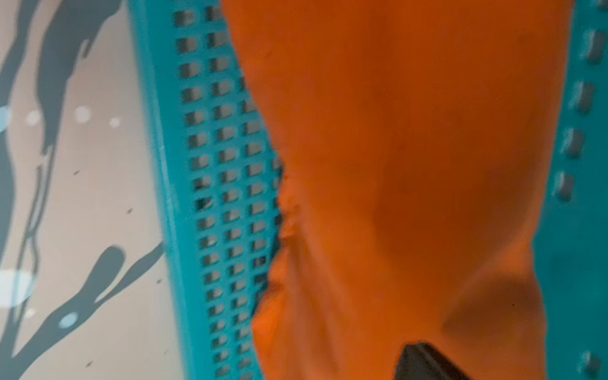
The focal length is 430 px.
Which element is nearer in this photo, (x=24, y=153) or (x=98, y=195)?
(x=24, y=153)

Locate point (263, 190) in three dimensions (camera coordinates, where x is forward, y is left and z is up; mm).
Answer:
(211, 21, 0)

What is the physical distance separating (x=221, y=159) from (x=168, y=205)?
32 mm

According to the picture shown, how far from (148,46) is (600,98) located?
152 mm

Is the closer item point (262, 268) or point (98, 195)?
point (98, 195)

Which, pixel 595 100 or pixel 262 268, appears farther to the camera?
pixel 262 268

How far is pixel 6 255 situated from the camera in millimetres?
167

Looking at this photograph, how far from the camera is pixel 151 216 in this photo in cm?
20.9

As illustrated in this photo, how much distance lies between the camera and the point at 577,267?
18.8cm

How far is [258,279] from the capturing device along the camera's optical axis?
23.2 centimetres

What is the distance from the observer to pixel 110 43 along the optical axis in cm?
15.9

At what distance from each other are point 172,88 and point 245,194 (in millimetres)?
63

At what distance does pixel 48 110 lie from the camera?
6.06 inches

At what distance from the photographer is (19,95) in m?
0.143

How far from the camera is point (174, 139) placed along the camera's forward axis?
17.6cm

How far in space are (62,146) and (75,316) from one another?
0.088m

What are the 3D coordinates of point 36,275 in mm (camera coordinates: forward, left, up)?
(181, 123, -39)

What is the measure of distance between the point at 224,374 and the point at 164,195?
0.115 m

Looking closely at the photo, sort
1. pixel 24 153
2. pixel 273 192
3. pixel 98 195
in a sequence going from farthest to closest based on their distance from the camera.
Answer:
pixel 273 192 > pixel 98 195 > pixel 24 153

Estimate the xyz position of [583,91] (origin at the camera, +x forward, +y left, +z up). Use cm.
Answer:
(16.4, -8.7, 3.2)

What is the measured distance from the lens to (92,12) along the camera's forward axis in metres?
0.149

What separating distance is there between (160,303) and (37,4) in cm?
16.1

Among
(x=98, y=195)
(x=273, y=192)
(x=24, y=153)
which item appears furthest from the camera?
(x=273, y=192)
